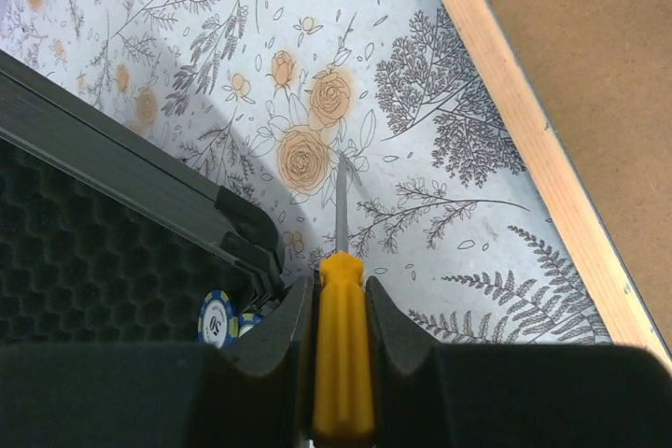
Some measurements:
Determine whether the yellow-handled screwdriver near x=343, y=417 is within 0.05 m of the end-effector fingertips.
No
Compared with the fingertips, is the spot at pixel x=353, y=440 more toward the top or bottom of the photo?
Bottom
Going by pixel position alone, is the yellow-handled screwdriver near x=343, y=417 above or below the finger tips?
Below
